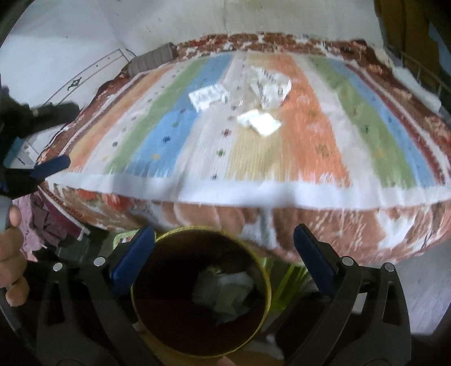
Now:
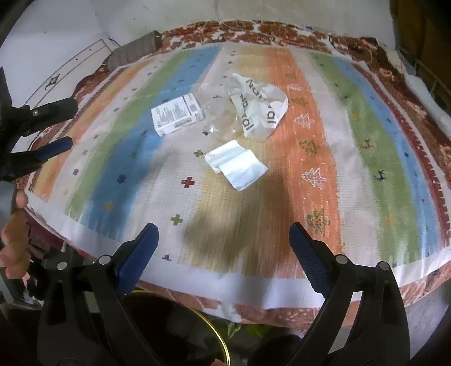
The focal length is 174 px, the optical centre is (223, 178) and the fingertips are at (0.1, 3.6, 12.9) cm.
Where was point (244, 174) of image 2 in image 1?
[266, 126]
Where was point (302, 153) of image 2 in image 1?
[304, 116]
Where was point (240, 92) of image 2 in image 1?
[257, 80]
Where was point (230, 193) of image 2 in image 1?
[258, 137]
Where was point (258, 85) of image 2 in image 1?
[270, 73]
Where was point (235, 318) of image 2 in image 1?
[271, 239]
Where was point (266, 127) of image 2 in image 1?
[278, 99]
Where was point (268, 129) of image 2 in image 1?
[279, 101]
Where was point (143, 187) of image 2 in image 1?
[189, 141]
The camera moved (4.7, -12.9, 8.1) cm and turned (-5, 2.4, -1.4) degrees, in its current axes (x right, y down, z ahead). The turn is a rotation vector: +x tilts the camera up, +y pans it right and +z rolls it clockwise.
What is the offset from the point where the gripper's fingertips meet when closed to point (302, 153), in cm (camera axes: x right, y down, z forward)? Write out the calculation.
Match in image 1: (304, 116)
Lens distortion: too large to triangulate
Depth ≈ 26.5 cm
Right of the camera ≈ 12.9 cm
Down from the camera ≈ -4.0 cm
Offset = (right, down, depth) − fingertips = (12.9, -4.0, 26.5) − (0.1, 3.6, 12.9) = (12.8, -7.6, 13.6) cm
Is that point where the fingertips would close? no
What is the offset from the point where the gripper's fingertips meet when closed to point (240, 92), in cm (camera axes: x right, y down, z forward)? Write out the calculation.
Match in image 1: (257, 80)
Lens distortion: too large to triangulate
Depth ≈ 29.7 cm
Right of the camera ≈ 3.1 cm
Down from the camera ≈ -16.1 cm
Offset = (right, down, depth) − fingertips = (3.1, -16.1, 29.7) − (0.1, 3.6, 12.9) = (3.0, -19.7, 16.8) cm
Is that point where the fingertips would close? no
